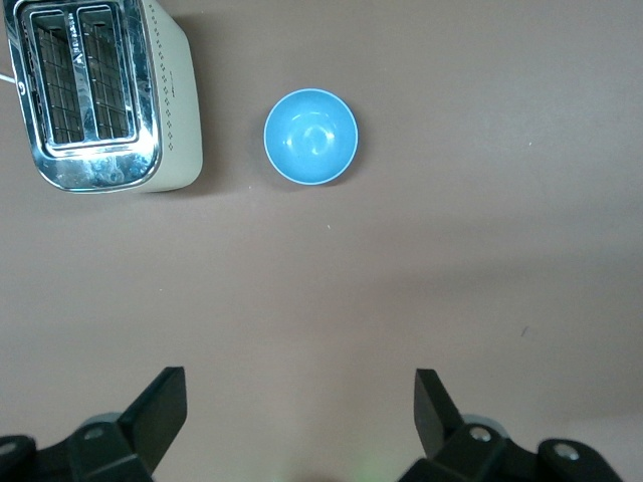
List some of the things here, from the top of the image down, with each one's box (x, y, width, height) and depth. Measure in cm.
white toaster: [3, 0, 200, 193], 45.3 cm
blue bowl: [264, 88, 94, 97], 58.3 cm

